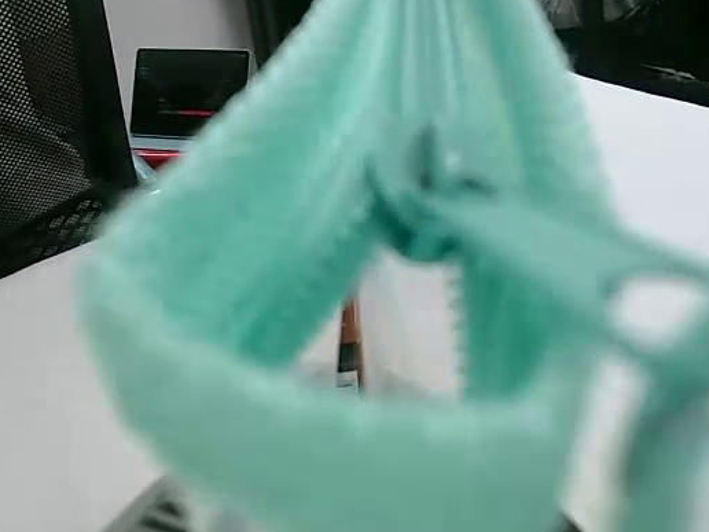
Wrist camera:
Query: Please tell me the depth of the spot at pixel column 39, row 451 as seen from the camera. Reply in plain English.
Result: From the lens, the spot at pixel column 39, row 451 is about 29.2 centimeters away.
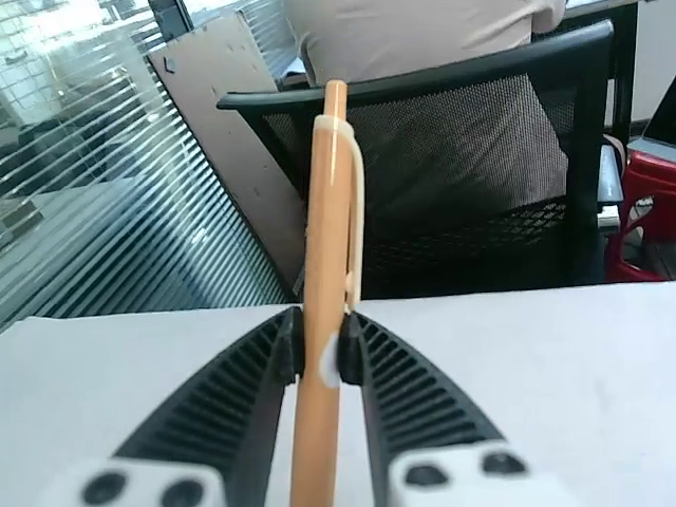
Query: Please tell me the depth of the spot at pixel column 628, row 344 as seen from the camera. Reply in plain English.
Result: From the lens, the spot at pixel column 628, row 344 is about 39.1 centimeters away.
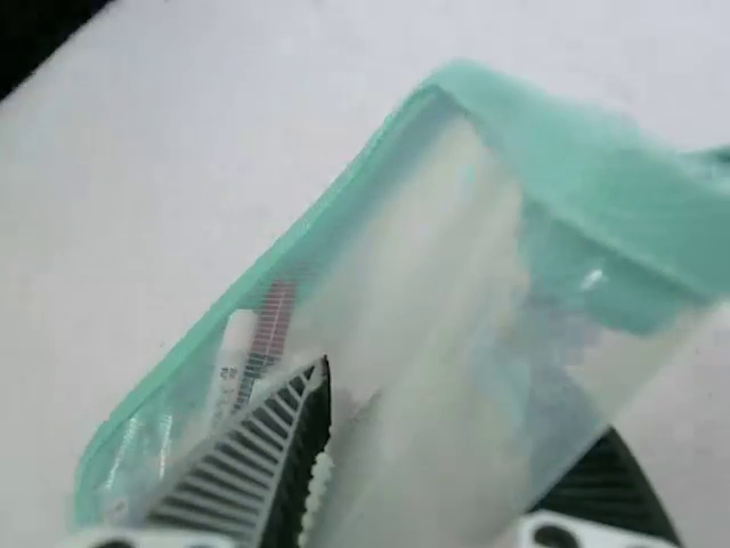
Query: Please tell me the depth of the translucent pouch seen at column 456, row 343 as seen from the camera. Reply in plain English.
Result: From the lens, the translucent pouch seen at column 456, row 343 is about 16.8 centimeters away.
